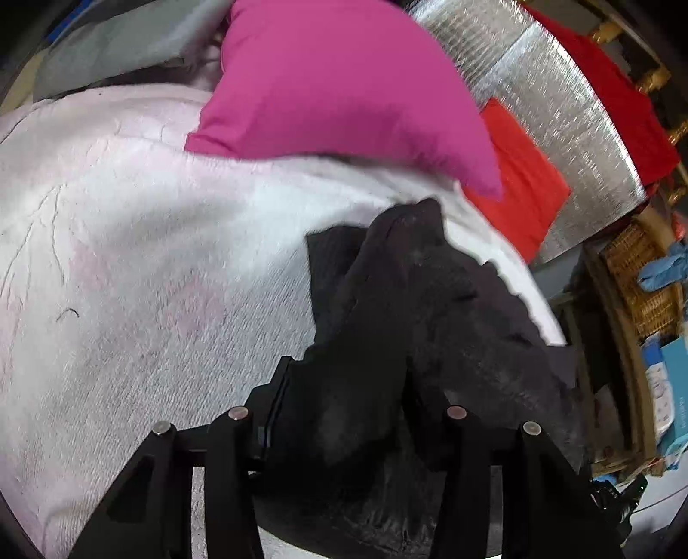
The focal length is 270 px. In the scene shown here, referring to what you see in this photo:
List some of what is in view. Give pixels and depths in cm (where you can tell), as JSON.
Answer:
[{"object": "magenta pillow", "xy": [344, 86], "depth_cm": 18.2}, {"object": "black garment", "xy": [408, 309]}]

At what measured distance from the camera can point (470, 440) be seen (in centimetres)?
6.1

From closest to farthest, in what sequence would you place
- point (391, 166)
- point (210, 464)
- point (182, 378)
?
1. point (210, 464)
2. point (182, 378)
3. point (391, 166)

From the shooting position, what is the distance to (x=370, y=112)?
0.654ft

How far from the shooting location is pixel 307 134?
20.6 centimetres

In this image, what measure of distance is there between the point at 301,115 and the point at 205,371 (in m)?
0.209

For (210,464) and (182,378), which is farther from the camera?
(182,378)

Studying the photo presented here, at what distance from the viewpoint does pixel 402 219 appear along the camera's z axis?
0.188m

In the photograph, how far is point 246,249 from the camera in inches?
6.30

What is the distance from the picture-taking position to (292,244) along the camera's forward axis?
183mm

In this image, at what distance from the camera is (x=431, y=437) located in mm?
71

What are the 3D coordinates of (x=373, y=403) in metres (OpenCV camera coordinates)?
(0.011, 0.042, 0.097)

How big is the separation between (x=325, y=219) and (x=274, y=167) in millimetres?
69

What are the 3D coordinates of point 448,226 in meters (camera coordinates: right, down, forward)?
(0.150, -0.098, 0.351)

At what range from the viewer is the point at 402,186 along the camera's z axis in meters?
0.333

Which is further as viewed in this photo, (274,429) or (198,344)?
(198,344)

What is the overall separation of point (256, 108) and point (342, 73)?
86mm

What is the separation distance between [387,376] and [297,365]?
0.037 meters
